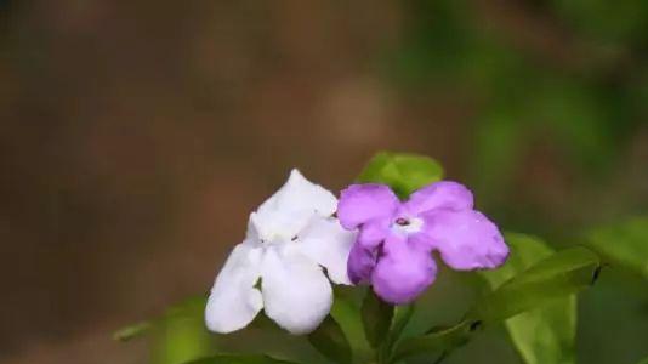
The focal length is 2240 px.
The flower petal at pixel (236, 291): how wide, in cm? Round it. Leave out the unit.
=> 1
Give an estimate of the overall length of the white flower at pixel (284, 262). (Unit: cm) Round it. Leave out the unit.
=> 4
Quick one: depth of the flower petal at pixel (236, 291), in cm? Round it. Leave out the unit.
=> 51
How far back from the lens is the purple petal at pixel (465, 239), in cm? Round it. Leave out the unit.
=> 50
